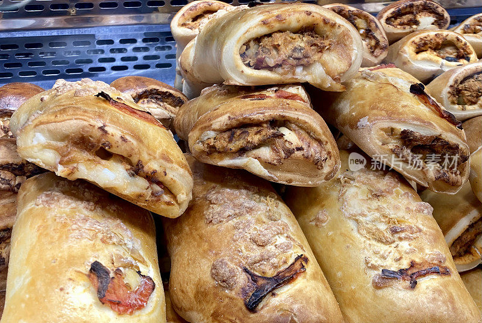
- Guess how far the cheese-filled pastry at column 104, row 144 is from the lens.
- 11.0 in, roughly.
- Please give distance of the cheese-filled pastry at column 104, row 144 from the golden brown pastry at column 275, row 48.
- It's about 4.3 in.
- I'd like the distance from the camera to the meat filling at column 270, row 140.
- Estimated at 12.3 in.
